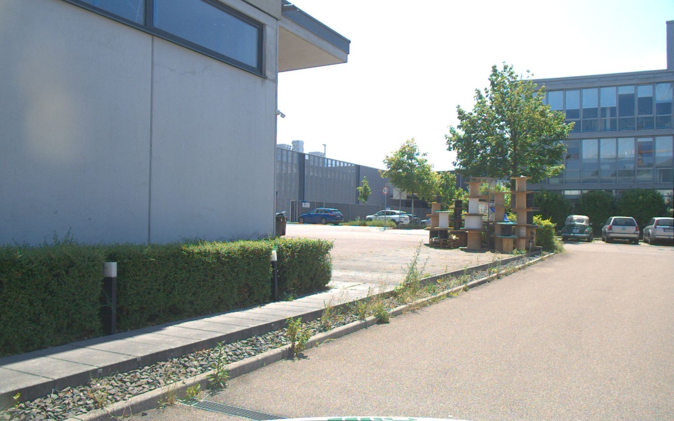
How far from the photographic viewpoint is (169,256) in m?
6.60

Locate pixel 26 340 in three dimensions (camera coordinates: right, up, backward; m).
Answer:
(-2.85, -1.14, -5.11)

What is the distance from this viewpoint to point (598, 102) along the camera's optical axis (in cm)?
4184

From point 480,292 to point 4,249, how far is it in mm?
8485

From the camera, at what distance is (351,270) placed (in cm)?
1353

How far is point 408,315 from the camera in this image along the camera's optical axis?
8807 millimetres

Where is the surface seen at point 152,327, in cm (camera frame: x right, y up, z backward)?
(-215, -130, -641)

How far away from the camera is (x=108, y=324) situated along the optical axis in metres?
6.12

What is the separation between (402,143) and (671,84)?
1952cm

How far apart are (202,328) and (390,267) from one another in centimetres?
858

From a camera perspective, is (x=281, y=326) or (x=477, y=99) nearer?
(x=281, y=326)

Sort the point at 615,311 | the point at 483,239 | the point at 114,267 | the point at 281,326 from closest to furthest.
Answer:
the point at 114,267
the point at 281,326
the point at 615,311
the point at 483,239

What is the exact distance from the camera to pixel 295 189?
2983 inches

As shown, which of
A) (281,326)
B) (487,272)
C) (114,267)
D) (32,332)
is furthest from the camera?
(487,272)

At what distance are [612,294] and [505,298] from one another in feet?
7.46

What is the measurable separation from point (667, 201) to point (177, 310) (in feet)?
121

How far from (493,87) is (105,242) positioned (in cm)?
3216

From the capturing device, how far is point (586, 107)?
4222 cm

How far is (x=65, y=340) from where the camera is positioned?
5.50 meters

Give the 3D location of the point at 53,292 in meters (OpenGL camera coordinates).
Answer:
(-2.72, -0.77, -5.33)

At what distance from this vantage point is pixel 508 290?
11.9m

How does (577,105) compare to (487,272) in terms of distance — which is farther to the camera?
(577,105)

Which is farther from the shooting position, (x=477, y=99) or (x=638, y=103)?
(x=638, y=103)
